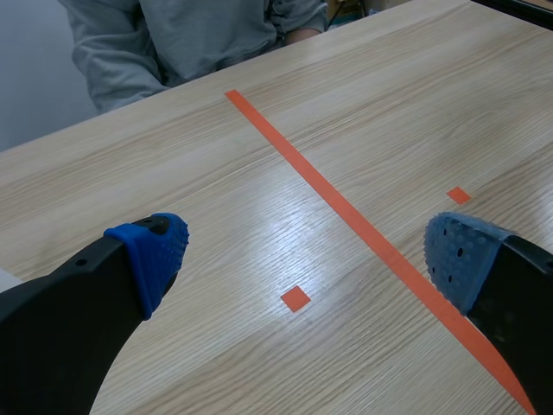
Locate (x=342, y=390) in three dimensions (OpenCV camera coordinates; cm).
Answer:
(5.0, 14.0, 26.9)

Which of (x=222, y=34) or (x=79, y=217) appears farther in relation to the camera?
(x=222, y=34)

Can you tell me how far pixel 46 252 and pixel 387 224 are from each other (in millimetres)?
368

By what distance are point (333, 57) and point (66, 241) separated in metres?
0.467

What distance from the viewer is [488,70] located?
0.502m

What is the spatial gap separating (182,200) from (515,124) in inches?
16.86

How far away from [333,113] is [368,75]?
0.105 m

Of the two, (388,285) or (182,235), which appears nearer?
(182,235)

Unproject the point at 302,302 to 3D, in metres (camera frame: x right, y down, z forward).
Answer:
(0.021, 0.081, 0.314)

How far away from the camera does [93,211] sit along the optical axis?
1.287ft

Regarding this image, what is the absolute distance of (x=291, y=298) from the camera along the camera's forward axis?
317mm

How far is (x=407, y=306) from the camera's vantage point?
0.305 metres

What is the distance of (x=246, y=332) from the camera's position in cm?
30.1

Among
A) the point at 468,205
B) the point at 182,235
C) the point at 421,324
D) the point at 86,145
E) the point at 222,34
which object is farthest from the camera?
the point at 222,34

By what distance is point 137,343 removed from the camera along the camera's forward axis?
0.300 metres

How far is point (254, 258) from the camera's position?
0.343m

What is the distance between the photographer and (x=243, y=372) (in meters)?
0.282

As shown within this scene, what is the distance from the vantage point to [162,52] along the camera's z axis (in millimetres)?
603

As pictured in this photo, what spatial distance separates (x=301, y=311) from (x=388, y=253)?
104 mm

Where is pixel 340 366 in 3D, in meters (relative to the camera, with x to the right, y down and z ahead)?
(0.050, 0.126, 0.280)

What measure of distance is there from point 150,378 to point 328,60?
0.506 metres

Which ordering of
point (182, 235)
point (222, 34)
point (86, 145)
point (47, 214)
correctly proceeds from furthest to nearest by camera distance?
point (222, 34), point (86, 145), point (47, 214), point (182, 235)

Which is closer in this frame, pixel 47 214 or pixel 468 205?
pixel 468 205
